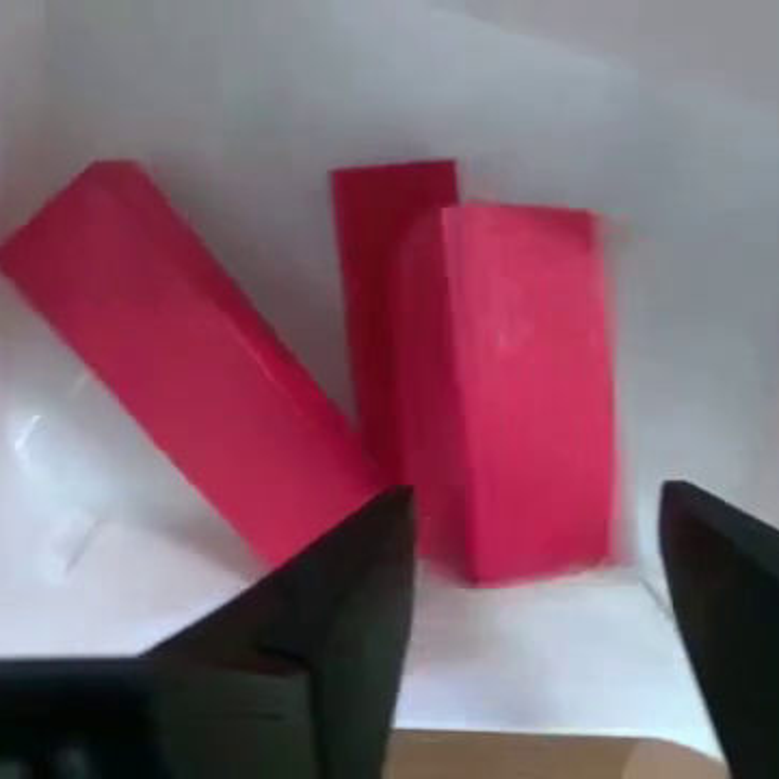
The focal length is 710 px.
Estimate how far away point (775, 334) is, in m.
0.184
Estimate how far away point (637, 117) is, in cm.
16.4
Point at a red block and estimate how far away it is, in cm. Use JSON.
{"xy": [107, 260], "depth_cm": 12.9}
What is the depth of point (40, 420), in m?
0.154
